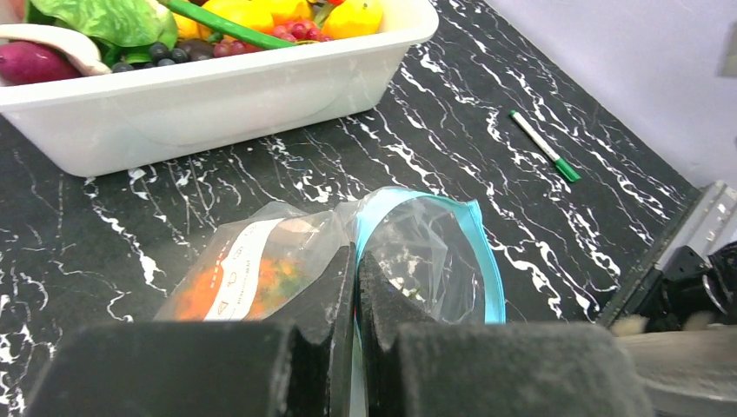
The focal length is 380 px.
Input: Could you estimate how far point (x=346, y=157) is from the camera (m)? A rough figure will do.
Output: It's 0.47 m away.
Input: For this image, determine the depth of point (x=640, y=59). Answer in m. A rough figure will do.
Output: Somewhere near 0.62 m.
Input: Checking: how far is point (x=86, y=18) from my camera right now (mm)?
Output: Roughly 352 mm.
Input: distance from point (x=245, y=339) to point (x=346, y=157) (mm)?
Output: About 442 mm.
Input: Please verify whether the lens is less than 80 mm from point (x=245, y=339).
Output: yes
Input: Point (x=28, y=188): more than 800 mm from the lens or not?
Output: no
